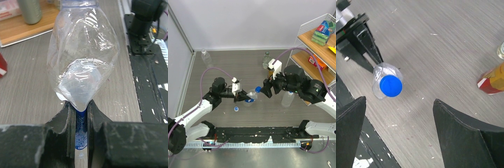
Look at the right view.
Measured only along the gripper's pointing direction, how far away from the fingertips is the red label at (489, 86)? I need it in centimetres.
16.2
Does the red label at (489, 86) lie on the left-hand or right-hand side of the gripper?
right
